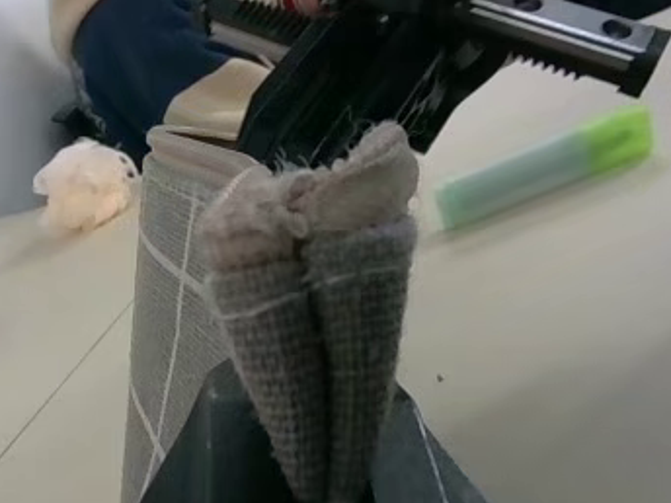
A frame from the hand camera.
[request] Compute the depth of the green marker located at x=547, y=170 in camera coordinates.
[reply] The depth is 16.1 inches.
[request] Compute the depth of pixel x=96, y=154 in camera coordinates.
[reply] The depth is 25.7 inches.
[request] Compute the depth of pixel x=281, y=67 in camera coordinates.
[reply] The depth is 7.3 inches.
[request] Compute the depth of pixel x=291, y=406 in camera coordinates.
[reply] The depth is 2.4 inches.
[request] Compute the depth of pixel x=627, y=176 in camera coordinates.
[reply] The depth is 15.6 inches.
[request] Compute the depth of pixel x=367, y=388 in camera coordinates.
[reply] The depth is 2.5 inches.
